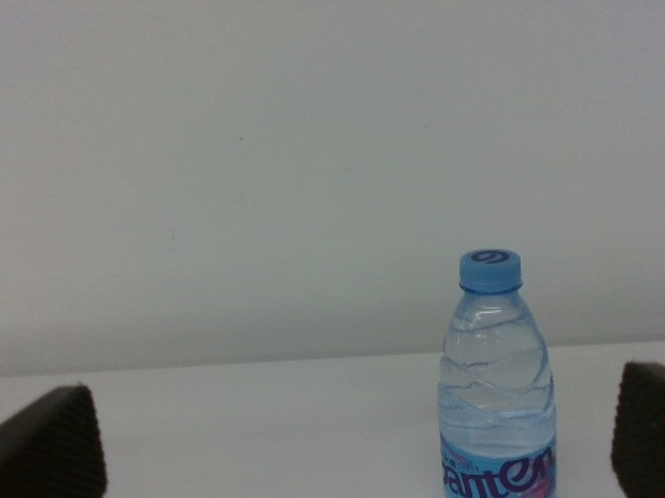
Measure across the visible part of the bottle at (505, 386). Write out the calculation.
True span: about 5.9 cm
Edge pixels: (439, 386), (553, 386)
Span in the image = 553 - 439 = 114 px
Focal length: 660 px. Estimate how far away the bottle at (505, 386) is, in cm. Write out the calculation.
Depth = focal length * true span / span in the image = 660 * 5.9 / 114 = 34.2 cm
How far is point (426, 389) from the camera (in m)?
0.543
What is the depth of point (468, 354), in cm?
34.3
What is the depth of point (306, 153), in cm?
60.0
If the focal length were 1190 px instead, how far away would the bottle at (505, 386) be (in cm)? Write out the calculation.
Depth = focal length * true span / span in the image = 1190 * 5.9 / 114 = 61.6 cm
